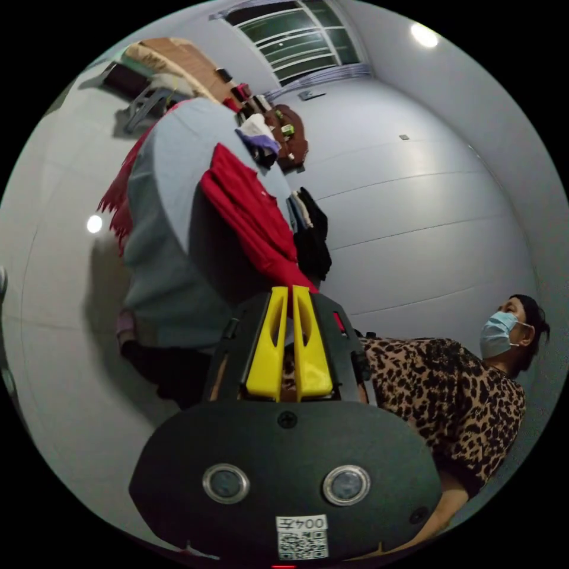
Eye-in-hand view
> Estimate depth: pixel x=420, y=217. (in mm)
Estimated at 1142 mm.
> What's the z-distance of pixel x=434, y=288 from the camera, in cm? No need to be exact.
I'd say 106 cm.
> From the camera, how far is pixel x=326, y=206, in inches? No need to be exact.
About 61 in.
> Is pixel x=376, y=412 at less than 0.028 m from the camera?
no
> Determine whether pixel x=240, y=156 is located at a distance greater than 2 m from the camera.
no
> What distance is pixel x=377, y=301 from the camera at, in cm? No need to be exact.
Somewhere near 126 cm.
